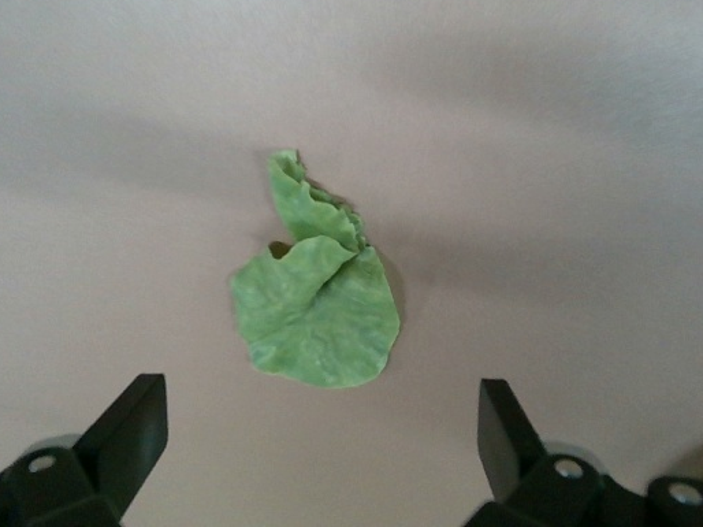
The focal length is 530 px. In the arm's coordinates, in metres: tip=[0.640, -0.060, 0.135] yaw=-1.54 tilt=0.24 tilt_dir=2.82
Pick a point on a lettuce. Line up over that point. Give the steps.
Lettuce: pixel (316, 308)
Going straight down, the gripper lands at: (358, 242)
Error right in the picture ≈ -0.025 m
Error up in the picture ≈ -0.043 m
Picture right, in the arm's axes = (cos(yaw), sin(yaw)) = (cos(-1.54), sin(-1.54)) = (0.031, -1.000)
Picture up, in the arm's axes = (-sin(yaw), cos(yaw)) = (1.000, 0.031)
Move = error right × picture right + error up × picture up = -0.025 × (0.031, -1.000) + (-0.043) × (1.000, 0.031) = (-0.044, 0.024) m
New position = tip + move = (0.640, -0.060) + (-0.044, 0.024) = (0.596, -0.036) m
Length of the move = √((-0.044)² + 0.024²) = 0.050 m
Lined up before the move (within 0.02 m)? 0.050 ≥ 0.02, so no
